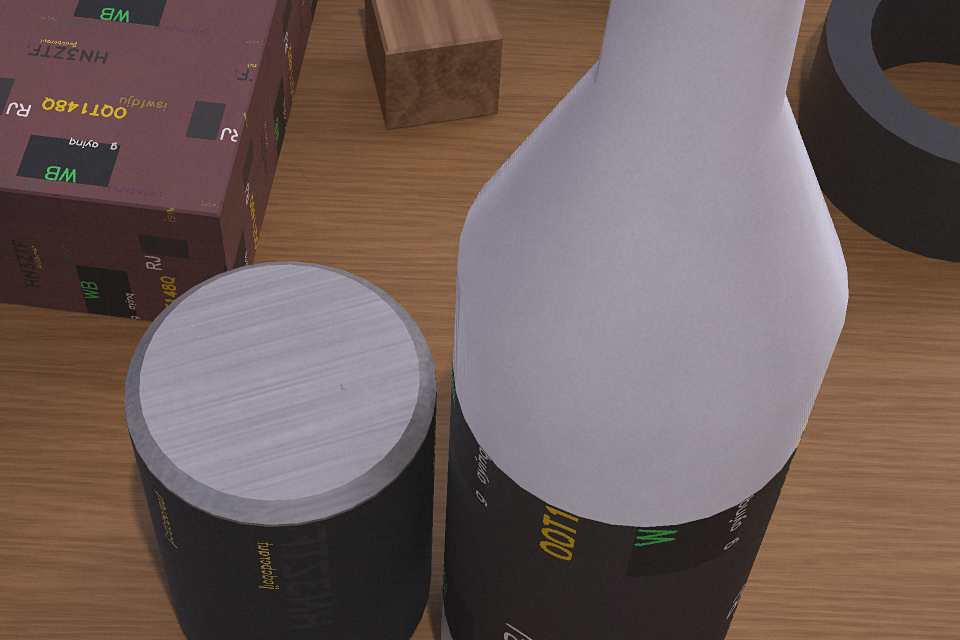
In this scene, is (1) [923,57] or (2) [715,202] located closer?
(2) [715,202]

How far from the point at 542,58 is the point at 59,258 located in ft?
0.632

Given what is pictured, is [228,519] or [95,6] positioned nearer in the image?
[228,519]

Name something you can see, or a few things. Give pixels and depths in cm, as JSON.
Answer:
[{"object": "can", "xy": [288, 455], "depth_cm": 39.1}]

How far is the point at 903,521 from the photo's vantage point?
51.2cm

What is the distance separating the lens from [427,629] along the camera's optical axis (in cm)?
48.7

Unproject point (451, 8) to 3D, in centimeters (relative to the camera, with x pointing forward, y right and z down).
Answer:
(57.1, -1.0, -10.4)

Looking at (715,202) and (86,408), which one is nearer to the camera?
(715,202)

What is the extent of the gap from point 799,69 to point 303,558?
30.3 cm

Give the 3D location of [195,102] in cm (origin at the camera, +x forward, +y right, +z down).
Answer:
(51.6, -8.6, -6.6)

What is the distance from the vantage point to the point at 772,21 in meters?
0.258

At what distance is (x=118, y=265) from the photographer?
0.519m

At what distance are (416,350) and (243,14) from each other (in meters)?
0.175

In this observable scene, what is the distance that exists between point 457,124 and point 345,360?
0.671ft

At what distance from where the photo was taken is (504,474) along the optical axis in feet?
1.133

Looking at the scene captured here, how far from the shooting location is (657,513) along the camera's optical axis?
0.335 m

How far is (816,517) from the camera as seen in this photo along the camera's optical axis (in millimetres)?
512

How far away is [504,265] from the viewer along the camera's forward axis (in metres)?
0.312
